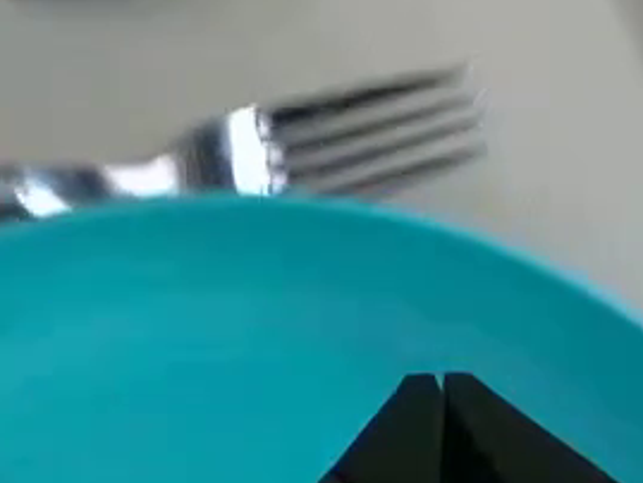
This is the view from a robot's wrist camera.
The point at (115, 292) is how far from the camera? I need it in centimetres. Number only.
12.8
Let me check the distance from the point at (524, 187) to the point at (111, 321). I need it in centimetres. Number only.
9.4
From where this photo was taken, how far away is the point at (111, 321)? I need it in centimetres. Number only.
12.9
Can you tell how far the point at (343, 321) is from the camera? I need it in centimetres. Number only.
14.3
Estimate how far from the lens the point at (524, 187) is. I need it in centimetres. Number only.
17.2
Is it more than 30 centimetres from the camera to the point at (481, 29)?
no
